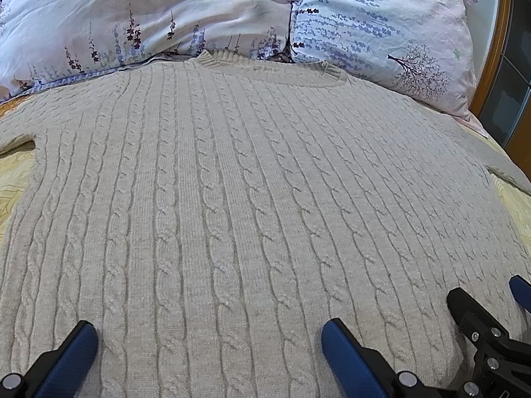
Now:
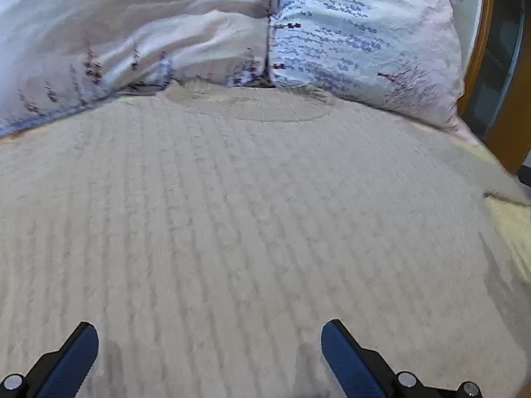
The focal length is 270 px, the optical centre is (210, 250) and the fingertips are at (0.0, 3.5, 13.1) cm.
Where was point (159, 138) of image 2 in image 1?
[190, 87]
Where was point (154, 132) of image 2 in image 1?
[186, 85]
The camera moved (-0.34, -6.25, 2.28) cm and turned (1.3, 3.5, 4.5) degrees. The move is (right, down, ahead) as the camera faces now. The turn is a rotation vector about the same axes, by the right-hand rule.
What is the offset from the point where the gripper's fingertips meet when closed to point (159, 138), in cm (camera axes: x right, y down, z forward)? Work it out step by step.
Match in image 1: (190, 87)
Lens distortion: too large to triangulate
Estimated depth ≈ 23.1 cm
Right of the camera ≈ -4.8 cm
Down from the camera ≈ -10.4 cm
From the fingertips = (right, down, depth) − fingertips = (-4.8, -10.4, 23.1) − (0.0, 3.5, 13.1) = (-4.8, -13.9, 10.0) cm
Between the fingers? no
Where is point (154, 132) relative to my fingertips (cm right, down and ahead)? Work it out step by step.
Match in image 1: (186, 85)
Lens distortion: too large to triangulate
Estimated depth ≈ 23.6 cm
Right of the camera ≈ -5.4 cm
Down from the camera ≈ -11.2 cm
From the fingertips = (right, down, depth) − fingertips = (-5.4, -11.2, 23.6) − (0.0, 3.5, 13.1) = (-5.4, -14.7, 10.5) cm
Between the fingers? no
